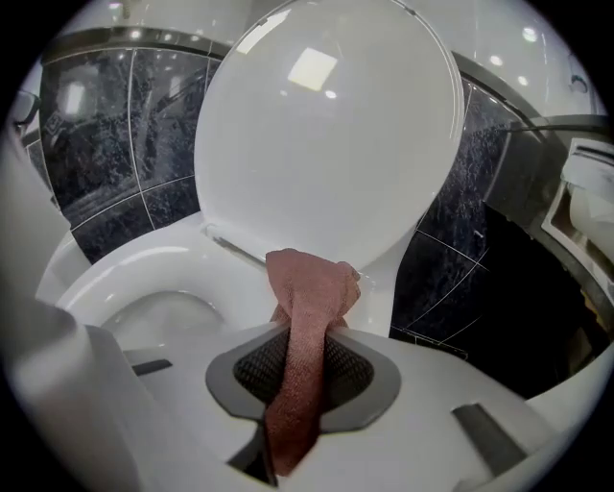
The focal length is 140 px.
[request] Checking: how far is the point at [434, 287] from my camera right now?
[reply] 38.7 cm.
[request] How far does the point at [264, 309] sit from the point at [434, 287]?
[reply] 53.3 cm.
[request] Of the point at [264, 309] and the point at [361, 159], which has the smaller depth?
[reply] The point at [361, 159].
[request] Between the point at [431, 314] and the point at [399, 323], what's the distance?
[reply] 14.0 cm.
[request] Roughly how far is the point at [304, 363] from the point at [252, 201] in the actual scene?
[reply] 17.9 cm.
